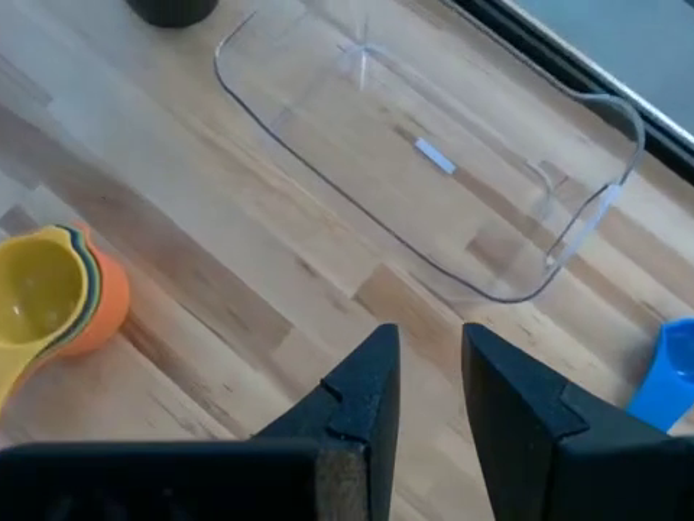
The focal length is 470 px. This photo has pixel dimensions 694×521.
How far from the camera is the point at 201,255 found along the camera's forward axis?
0.381 metres

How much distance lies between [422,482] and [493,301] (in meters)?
0.148

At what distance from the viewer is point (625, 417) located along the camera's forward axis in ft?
0.198

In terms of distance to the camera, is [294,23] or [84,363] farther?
[294,23]

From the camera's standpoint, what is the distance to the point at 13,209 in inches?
15.39

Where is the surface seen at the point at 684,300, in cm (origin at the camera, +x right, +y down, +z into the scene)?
(28.6, 3.4, 36.9)

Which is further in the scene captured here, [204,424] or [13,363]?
[204,424]

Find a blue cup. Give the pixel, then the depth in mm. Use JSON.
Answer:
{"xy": [680, 368], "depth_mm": 344}

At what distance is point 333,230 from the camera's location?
38.6cm

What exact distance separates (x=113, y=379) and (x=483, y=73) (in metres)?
0.399

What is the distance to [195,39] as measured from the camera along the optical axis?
0.428 meters

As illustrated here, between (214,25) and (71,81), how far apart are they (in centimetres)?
13.0

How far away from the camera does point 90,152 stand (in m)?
0.402

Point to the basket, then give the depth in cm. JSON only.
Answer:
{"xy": [425, 159], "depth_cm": 40.0}

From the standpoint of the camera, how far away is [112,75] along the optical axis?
419mm

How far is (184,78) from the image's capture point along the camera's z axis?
418 mm

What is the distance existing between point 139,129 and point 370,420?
40.8 cm

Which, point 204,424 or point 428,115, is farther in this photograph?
point 428,115

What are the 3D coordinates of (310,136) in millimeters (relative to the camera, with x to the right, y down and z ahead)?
(-30, -106, 405)
